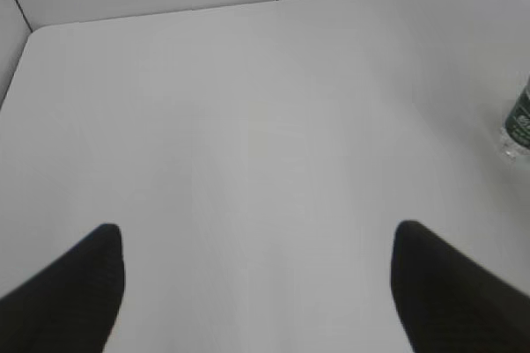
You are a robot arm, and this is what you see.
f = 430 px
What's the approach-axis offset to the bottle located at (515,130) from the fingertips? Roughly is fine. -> 13 inches
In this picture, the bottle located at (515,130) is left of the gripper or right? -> right
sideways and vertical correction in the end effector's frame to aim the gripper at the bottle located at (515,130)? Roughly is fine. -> right 11 inches and down 4 inches
